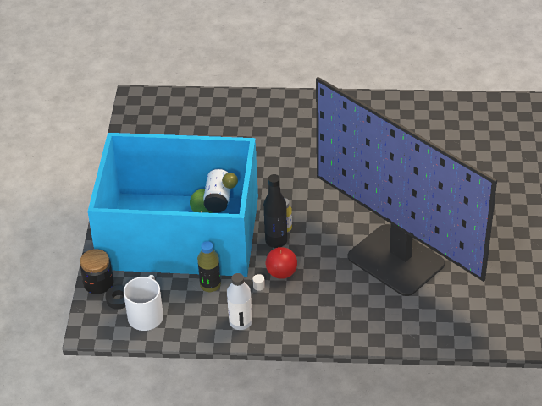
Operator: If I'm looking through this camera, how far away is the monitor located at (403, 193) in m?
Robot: Its depth is about 3.47 metres.
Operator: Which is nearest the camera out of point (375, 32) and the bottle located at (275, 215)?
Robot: Looks like the bottle located at (275, 215).
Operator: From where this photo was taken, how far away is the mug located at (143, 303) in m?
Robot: Maybe 3.45 metres.
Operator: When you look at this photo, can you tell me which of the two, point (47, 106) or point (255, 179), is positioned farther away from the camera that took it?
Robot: Farther: point (47, 106)
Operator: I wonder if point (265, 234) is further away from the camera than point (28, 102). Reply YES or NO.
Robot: NO
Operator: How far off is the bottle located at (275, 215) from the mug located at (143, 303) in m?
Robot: Estimated: 0.43 metres.
